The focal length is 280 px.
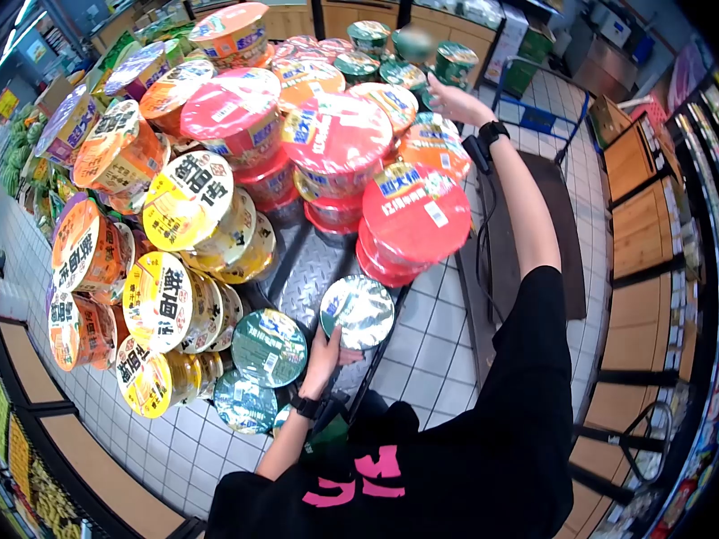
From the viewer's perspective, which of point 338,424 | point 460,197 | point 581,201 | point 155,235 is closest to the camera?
point 155,235

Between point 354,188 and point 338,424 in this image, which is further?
point 338,424

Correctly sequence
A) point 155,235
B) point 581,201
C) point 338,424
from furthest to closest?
point 581,201, point 338,424, point 155,235

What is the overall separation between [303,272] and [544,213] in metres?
0.491

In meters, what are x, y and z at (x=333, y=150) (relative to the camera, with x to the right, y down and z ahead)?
(-0.032, -0.150, 0.327)

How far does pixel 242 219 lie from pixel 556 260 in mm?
451

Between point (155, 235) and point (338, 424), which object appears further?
point (338, 424)

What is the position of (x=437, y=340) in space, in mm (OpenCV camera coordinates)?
(449, 403, 1506)

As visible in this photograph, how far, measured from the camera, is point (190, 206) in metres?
0.302

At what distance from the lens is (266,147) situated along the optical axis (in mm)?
356

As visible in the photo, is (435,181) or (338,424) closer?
(435,181)

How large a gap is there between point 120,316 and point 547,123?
6.968 feet

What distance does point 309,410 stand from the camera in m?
0.426

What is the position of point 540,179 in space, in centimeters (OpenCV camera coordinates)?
(129.3, -62.8, 158.0)

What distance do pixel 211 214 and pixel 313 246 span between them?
0.338 metres

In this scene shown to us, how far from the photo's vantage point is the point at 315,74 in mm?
431

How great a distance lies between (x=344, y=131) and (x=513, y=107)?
2394mm

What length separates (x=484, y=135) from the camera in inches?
14.17

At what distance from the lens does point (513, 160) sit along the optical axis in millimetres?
324

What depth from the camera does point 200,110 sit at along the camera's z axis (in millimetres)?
286

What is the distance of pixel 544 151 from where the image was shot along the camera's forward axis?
178.8cm

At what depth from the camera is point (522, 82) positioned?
1636 millimetres

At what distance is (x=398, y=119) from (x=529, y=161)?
177.3 cm
